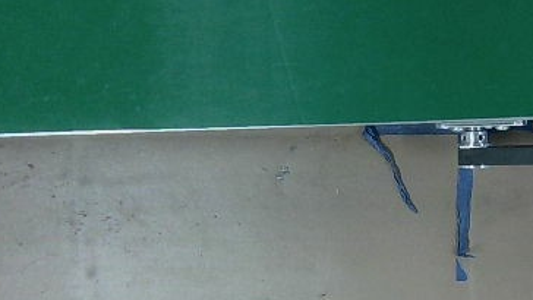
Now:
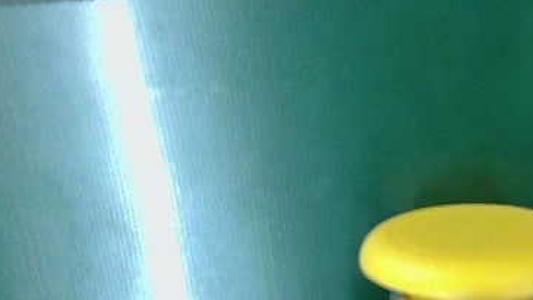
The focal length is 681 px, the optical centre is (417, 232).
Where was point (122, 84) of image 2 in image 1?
out of view
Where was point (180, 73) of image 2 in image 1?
out of view
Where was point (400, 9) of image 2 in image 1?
out of view
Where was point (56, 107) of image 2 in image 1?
out of view
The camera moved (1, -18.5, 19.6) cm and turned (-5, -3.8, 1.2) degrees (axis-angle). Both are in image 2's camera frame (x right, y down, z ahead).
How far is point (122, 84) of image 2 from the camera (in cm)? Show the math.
Match in image 1: out of view, so can't triangulate
Estimated depth: about 13.6 cm
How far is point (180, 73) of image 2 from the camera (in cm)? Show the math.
Match in image 1: out of view, so can't triangulate
Estimated depth: about 13.6 cm
